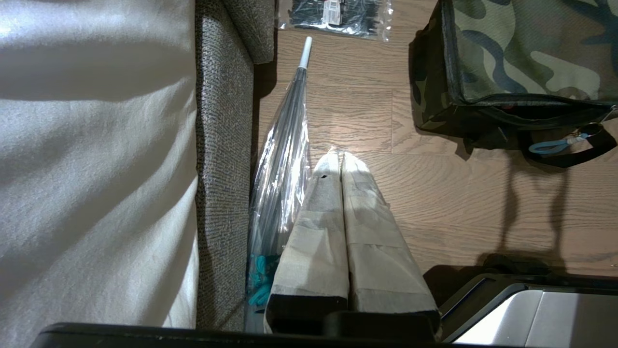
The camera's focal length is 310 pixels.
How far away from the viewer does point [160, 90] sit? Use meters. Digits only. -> 0.220
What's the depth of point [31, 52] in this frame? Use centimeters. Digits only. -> 12.1
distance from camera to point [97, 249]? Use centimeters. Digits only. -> 16.3
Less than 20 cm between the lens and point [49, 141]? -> Yes
